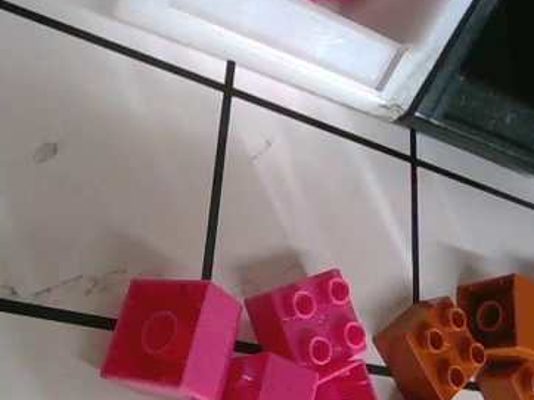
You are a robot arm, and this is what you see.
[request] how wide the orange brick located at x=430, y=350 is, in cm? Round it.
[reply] about 4 centimetres
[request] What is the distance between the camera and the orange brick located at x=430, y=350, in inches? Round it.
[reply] about 9 inches
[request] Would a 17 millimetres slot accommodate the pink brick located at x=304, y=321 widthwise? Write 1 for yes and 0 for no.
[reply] 0
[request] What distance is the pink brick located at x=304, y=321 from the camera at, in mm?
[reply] about 200 millimetres
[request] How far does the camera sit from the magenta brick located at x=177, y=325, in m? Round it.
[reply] about 0.17 metres
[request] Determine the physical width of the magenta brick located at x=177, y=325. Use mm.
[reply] about 36 millimetres
